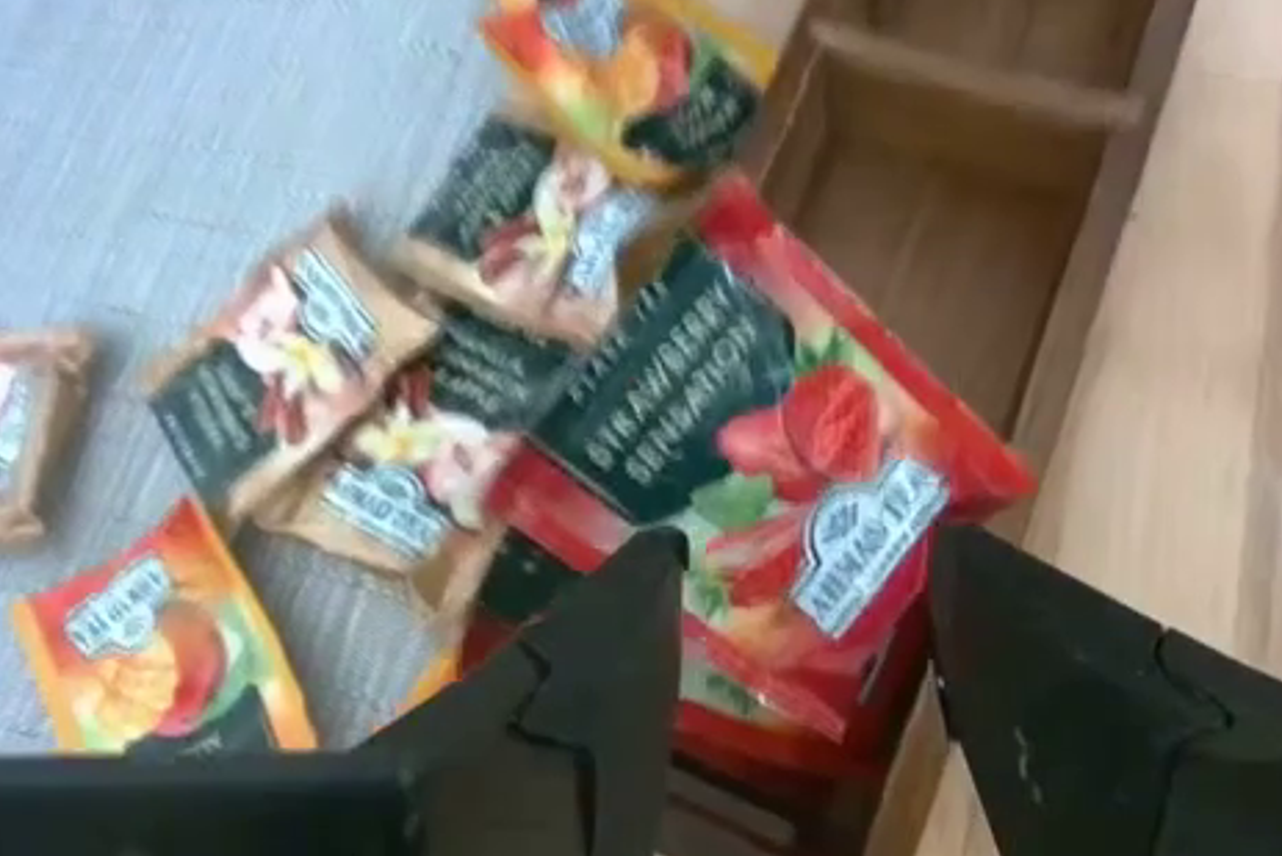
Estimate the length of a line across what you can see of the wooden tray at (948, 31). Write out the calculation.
Physical size ≈ 8.1 cm
Edge pixels: (781, 63), (1138, 177)
Apparent size = sqrt((1138 - 781)^2 + (177 - 63)^2) = 375 px
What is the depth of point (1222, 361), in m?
0.207
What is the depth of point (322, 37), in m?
0.274
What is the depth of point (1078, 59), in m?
0.231
